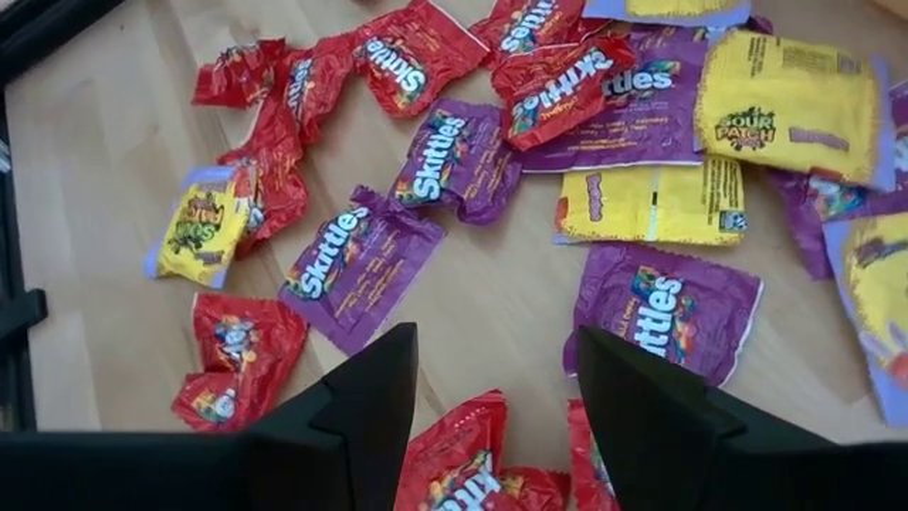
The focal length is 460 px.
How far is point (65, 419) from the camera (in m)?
0.278
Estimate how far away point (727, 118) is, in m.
0.207
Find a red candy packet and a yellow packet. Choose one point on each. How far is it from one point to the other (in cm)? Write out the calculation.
Red candy packet: at (234, 80), depth ≈ 31.4 cm
Yellow packet: at (673, 205), depth ≈ 21.0 cm
Gap across the image ≈ 27.0 cm
Depth gap = 31.4 - 21.0 = 10.4 cm
Distance = √(gap across the image² + depth gap²) = √(27.0² + 10.4²) = 28.9 cm
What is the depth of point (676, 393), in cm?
7.0
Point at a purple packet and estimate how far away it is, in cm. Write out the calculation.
Pixel: (355, 270)
Edge pixels: (315, 326), (400, 206)
Span in the image = √((400 - 315)² + (326 - 206)²) = 147 px
True span ≈ 8.0 cm
Distance from the camera = focal length × true span / span in the image = 460 × 8.0 / 147 = 25.0 cm
